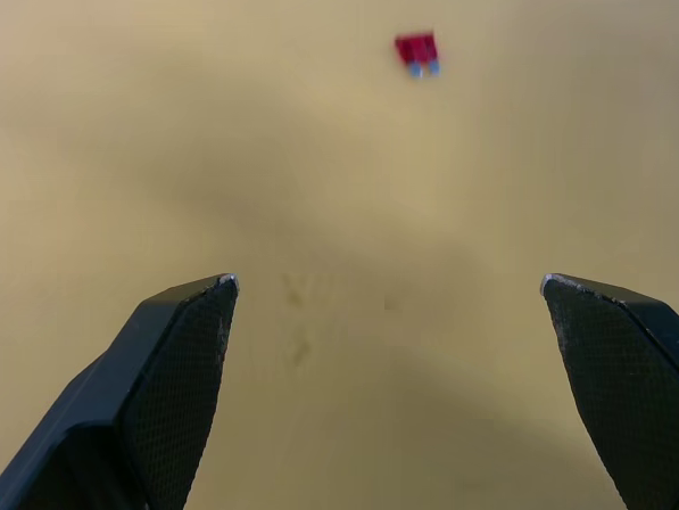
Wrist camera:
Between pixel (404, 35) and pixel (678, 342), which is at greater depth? That's pixel (404, 35).
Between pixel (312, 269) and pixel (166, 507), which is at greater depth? That's pixel (312, 269).
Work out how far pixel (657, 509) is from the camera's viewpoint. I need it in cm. It's 6.5 centimeters away.
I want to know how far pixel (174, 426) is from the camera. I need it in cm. It's roughly 6.9 centimeters from the lens.
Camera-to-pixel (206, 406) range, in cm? That's 8.2 centimeters.
